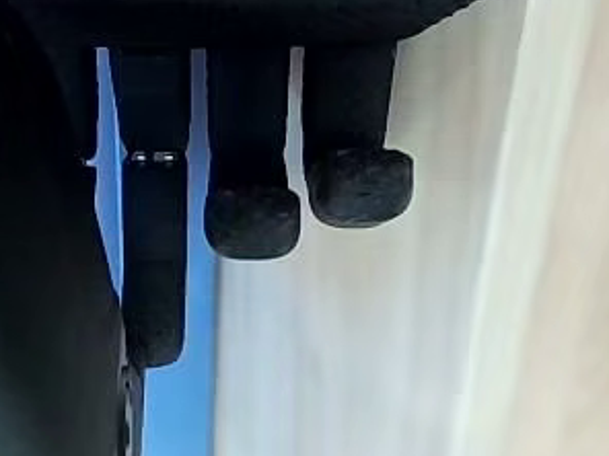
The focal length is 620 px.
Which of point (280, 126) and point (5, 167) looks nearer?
point (5, 167)

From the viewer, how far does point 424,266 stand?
0.15m

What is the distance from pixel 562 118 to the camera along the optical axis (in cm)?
13.5

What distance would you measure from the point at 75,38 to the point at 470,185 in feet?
0.28

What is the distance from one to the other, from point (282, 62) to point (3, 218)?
8.5cm

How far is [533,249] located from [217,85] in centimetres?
7.8

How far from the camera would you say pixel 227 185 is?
0.13m

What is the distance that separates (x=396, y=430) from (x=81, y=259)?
12.6 centimetres

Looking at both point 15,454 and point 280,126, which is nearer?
point 15,454

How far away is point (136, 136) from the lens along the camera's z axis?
125 mm

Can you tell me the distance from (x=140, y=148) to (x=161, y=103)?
10 millimetres

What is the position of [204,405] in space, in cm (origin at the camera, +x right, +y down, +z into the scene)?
(-3.8, 6.7, 23.1)

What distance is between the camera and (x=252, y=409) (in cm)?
21.5

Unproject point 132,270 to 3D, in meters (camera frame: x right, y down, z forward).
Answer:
(-0.038, 0.009, 0.133)

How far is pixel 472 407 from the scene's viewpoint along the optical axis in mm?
151

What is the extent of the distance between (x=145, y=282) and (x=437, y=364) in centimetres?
7.2

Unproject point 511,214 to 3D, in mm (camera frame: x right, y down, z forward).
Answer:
(42, -3, 136)

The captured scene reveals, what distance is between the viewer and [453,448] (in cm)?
15.5

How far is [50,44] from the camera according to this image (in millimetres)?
88

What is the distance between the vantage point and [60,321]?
0.06 metres
